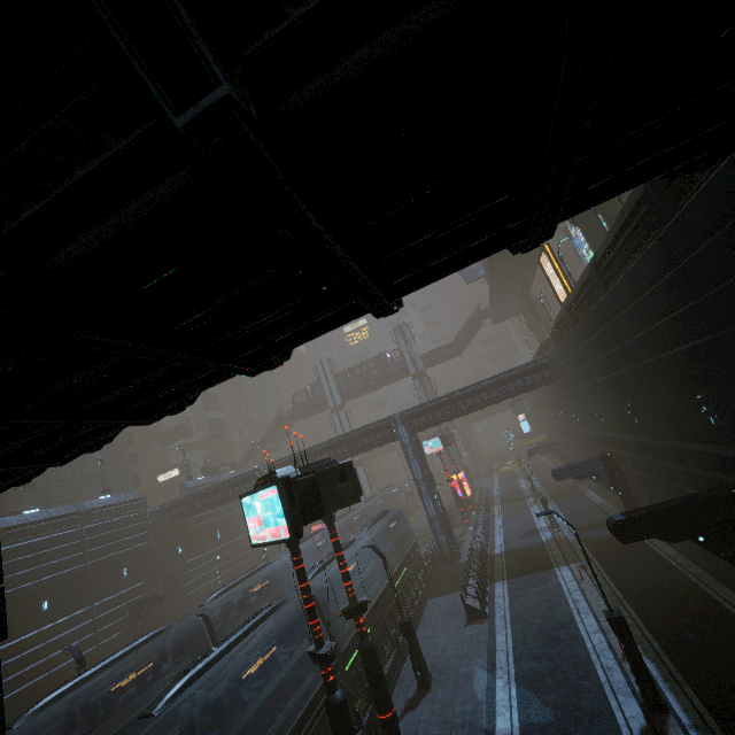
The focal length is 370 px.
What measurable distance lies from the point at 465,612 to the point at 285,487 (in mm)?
16471

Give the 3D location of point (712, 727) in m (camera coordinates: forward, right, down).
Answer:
(9.33, 8.76, 9.14)

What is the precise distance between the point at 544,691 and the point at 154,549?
35.7 metres

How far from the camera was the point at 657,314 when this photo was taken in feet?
36.0

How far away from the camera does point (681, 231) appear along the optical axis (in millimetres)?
8531

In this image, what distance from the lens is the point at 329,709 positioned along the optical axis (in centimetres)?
899

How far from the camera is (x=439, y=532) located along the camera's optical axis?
28.9 meters

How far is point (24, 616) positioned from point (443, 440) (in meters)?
34.6

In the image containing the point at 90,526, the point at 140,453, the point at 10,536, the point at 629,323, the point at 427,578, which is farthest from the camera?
the point at 140,453

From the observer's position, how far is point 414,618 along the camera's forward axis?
20031mm

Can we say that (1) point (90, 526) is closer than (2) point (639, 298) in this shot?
No

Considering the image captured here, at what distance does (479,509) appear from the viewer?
39125 mm

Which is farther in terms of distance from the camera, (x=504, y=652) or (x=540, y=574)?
(x=540, y=574)

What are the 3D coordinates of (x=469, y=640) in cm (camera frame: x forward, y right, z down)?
(1703, 471, 1264)

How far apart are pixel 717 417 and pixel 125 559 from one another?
41607 millimetres

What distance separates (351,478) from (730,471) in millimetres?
11252

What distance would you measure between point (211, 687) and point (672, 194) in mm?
25123

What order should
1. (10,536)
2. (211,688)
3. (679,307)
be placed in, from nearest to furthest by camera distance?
(679,307) < (211,688) < (10,536)

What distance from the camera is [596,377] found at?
62.4 ft

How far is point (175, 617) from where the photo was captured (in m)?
34.7

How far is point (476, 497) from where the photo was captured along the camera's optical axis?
50.5 m

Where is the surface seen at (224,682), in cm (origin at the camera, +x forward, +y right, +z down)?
(1770, -689, 1519)
